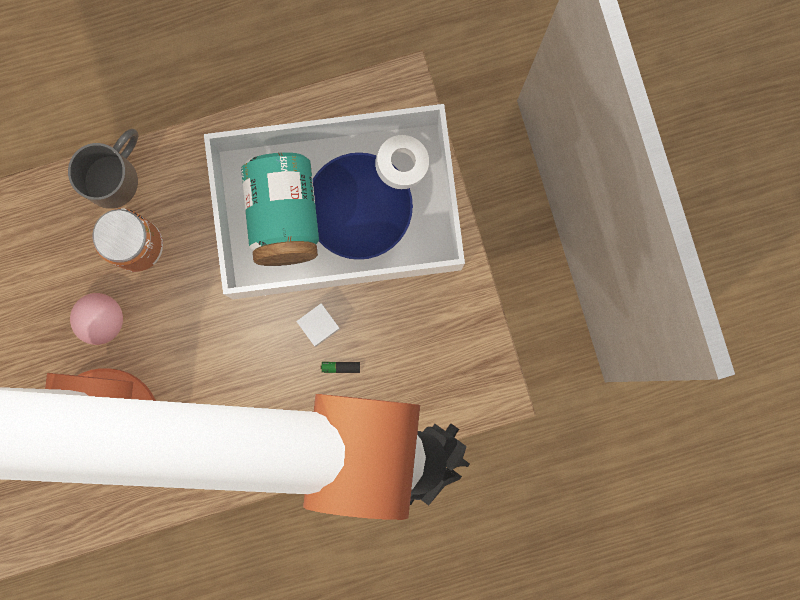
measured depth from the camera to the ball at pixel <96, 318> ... 2.11 metres.
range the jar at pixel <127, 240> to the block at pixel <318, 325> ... 0.27 metres.
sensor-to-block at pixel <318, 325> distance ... 2.13 metres.
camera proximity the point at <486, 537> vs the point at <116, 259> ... The point at <116, 259>.
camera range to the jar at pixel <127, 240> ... 2.04 metres.
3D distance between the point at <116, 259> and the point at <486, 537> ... 1.12 metres.
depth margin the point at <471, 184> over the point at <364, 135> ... 0.77 metres.
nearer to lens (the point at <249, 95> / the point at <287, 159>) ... The point at <287, 159>.
